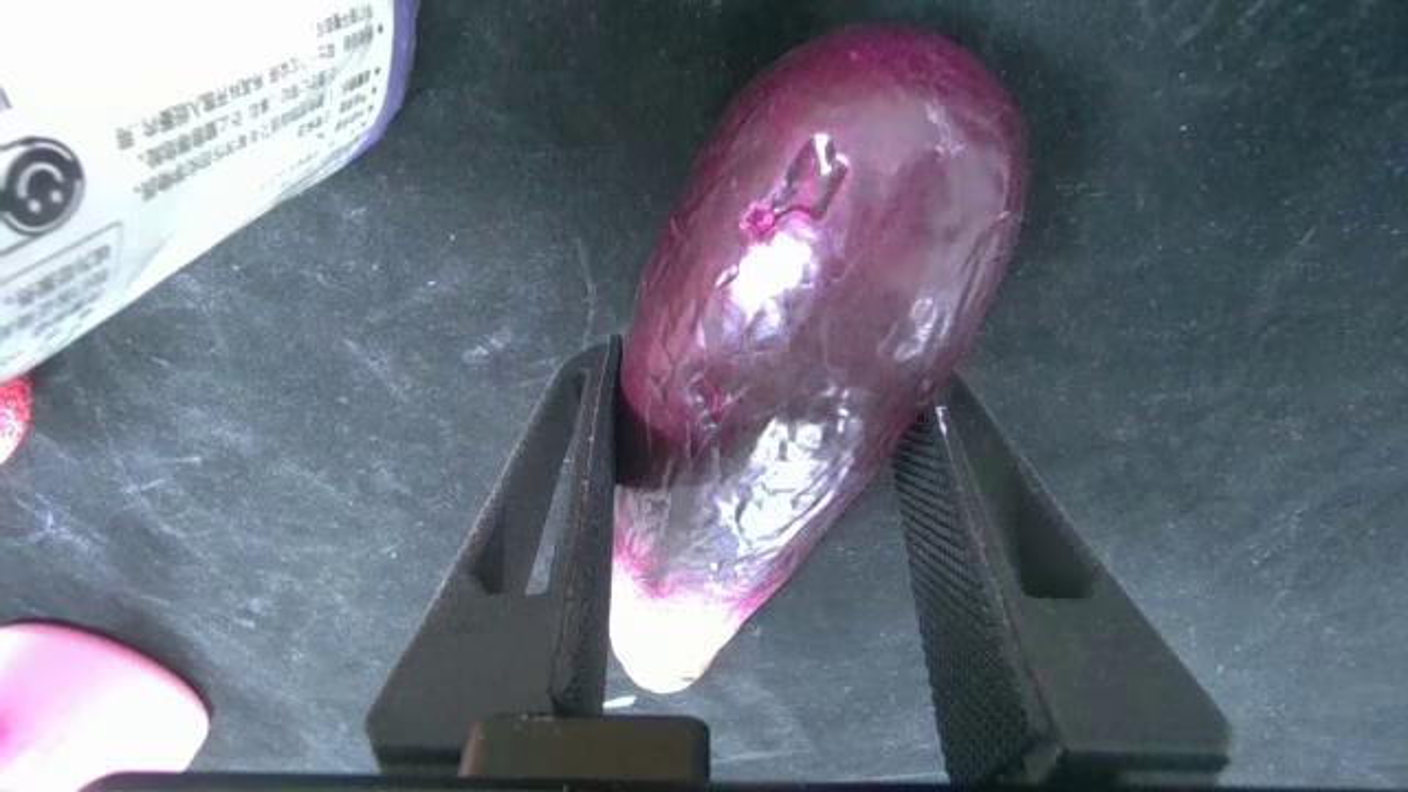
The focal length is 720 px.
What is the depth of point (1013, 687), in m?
0.072
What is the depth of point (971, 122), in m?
0.081
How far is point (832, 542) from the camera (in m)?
0.163
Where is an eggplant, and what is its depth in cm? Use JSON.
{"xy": [828, 260], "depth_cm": 8.3}
